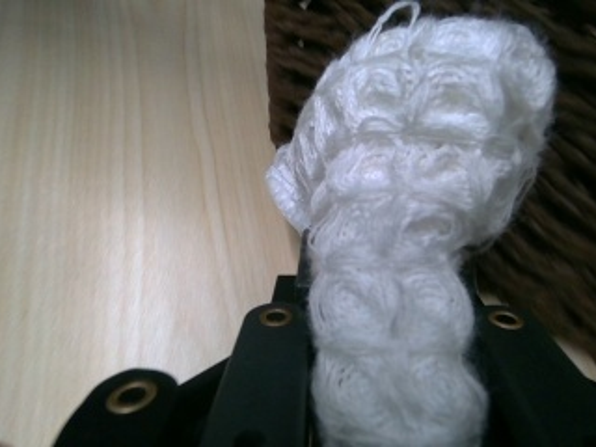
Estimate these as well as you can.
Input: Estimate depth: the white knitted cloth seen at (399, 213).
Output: 2.6 in.
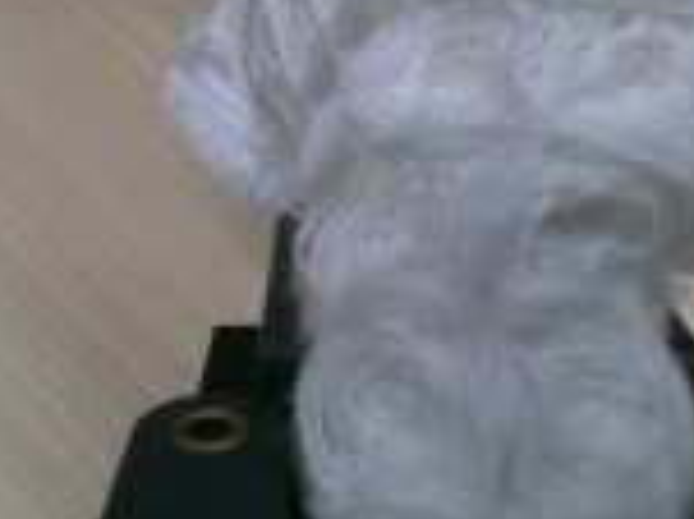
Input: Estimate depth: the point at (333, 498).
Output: 2.8 in.
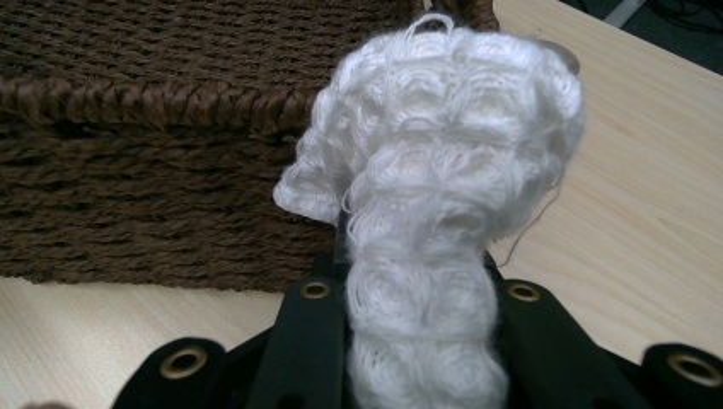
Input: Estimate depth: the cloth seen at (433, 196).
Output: 2.6 in.
